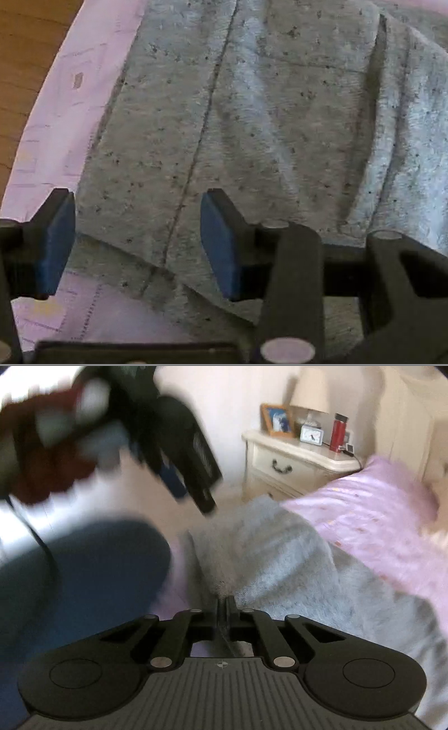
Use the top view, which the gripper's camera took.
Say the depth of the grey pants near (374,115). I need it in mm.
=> About 209 millimeters.
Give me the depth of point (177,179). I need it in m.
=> About 0.19 meters.
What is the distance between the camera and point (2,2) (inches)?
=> About 30 inches.
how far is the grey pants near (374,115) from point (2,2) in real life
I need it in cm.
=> About 75 centimeters.
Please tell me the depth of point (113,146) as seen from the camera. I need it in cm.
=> About 19 centimeters.
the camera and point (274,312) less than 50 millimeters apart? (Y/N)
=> N.
